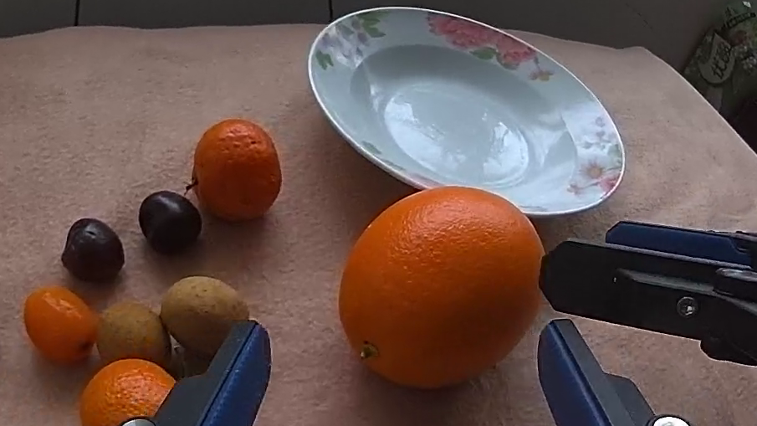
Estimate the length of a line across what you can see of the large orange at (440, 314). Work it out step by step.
Physical span ≈ 6.3 cm
Opposite edges: (440, 187), (440, 386)
Apparent span = 386 − 187 = 199 px
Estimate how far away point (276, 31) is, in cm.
32.3
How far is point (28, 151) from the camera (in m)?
0.193
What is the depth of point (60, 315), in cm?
13.6
